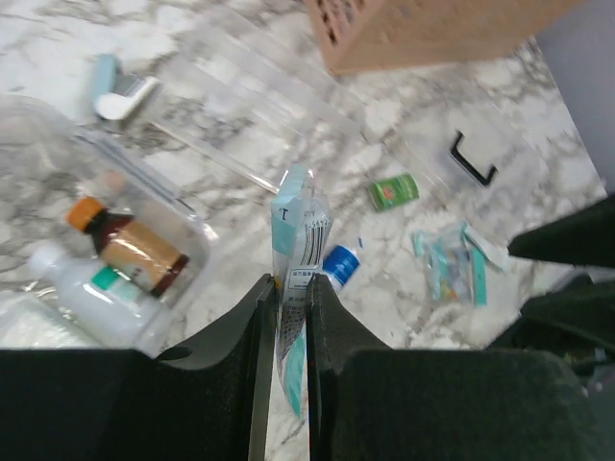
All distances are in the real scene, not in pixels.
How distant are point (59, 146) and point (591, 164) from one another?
78.7 centimetres

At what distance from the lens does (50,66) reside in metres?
0.341

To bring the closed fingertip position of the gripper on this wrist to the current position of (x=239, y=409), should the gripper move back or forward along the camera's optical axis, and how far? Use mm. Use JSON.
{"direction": "back", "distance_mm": 85}

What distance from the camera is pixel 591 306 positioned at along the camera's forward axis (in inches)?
7.19

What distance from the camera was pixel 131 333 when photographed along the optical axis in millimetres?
293

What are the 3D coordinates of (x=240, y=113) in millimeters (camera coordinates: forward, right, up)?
(407, -76, 132)

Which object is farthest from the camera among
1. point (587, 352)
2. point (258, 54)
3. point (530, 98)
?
point (530, 98)

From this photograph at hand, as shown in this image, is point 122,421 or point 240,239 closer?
point 122,421

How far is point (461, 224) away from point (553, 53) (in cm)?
42.4

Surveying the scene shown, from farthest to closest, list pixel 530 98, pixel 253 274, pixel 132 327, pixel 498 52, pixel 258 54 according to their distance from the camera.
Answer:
1. pixel 530 98
2. pixel 498 52
3. pixel 258 54
4. pixel 253 274
5. pixel 132 327

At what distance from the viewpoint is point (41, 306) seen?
0.309m

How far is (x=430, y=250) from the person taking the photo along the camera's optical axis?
0.477 metres

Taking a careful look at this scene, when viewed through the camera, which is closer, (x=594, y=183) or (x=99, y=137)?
(x=99, y=137)

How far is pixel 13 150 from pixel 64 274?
4.99 inches

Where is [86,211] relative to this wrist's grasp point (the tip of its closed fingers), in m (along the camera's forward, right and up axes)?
(0.151, -0.174, 0.038)

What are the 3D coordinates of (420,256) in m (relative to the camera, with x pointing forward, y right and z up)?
(0.471, 0.137, -0.027)

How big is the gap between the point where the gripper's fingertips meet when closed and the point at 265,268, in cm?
24.5

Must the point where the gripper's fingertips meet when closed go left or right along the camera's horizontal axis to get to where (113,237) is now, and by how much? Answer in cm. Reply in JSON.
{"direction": "left", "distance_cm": 15.0}

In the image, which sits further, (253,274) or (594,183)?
(594,183)

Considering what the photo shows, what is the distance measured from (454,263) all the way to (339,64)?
288 millimetres

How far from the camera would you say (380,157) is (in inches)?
18.56

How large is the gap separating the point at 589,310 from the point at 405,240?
0.936 ft

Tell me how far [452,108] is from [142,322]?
48.3 cm

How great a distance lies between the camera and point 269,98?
0.423 m

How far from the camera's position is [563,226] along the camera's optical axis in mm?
213

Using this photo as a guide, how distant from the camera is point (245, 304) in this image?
4.24 inches

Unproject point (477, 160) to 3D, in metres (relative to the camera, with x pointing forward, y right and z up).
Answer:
(0.539, 0.239, 0.107)
